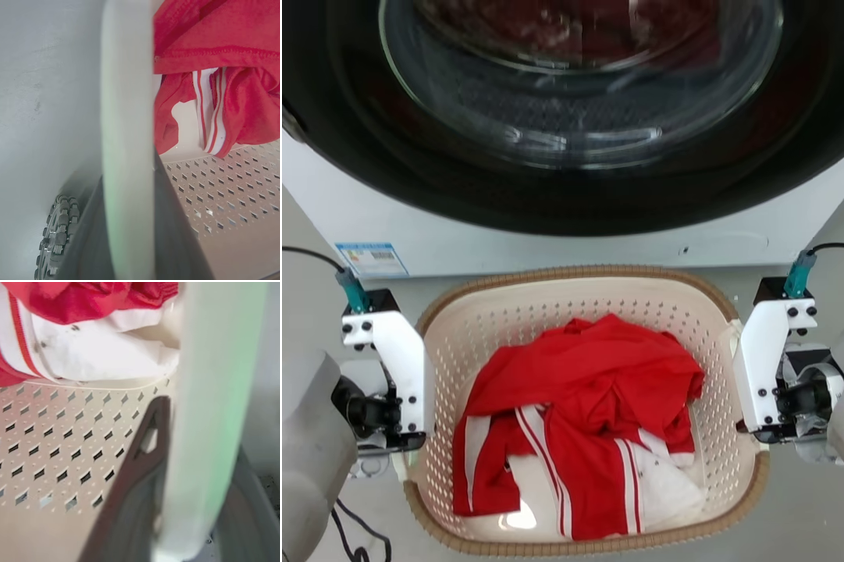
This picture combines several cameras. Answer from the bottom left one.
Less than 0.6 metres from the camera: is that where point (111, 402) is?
Yes.

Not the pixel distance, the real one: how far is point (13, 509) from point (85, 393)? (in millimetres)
85 millimetres.

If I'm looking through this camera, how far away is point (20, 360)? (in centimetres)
21.5 centimetres.

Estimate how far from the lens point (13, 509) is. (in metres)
0.185 metres.

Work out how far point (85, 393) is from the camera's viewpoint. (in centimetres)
24.0 centimetres.

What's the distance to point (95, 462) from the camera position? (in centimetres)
20.8 centimetres.

